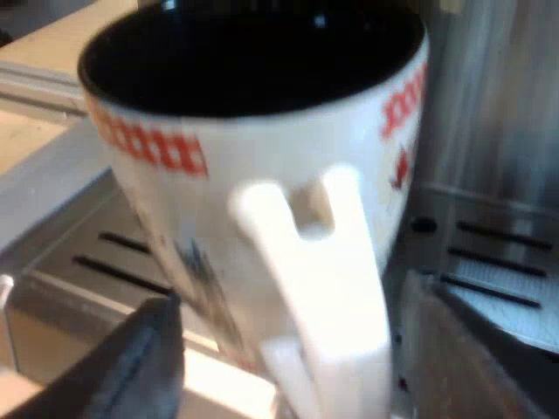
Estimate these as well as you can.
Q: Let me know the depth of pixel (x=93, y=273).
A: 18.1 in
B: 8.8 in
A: B
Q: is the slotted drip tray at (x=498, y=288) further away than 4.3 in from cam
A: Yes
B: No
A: A
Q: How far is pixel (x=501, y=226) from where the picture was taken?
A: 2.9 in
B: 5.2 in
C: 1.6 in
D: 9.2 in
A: D
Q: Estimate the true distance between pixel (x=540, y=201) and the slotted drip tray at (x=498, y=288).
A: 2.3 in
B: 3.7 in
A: A
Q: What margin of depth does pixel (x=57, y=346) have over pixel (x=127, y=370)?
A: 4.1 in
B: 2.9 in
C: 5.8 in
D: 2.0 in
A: A
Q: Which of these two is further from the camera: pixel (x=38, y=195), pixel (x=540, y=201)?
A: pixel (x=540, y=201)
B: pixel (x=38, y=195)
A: B
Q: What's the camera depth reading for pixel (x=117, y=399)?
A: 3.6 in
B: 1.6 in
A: A
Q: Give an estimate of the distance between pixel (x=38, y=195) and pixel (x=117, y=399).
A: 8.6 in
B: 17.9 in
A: A
